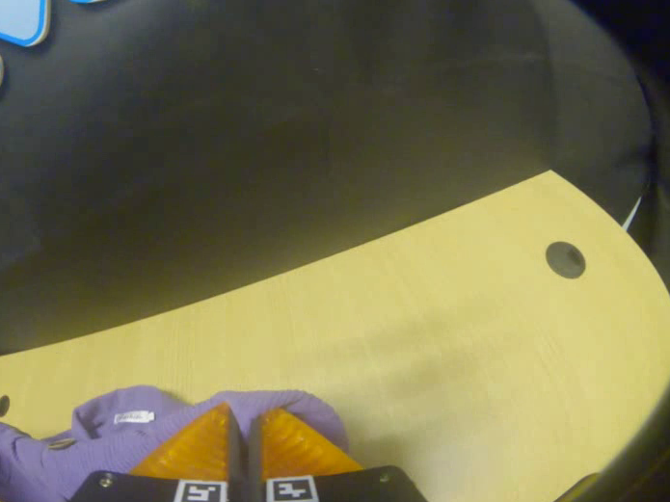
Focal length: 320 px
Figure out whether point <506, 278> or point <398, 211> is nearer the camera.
Point <506, 278>
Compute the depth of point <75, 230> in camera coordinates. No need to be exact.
25 cm
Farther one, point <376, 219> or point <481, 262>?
Point <376, 219>
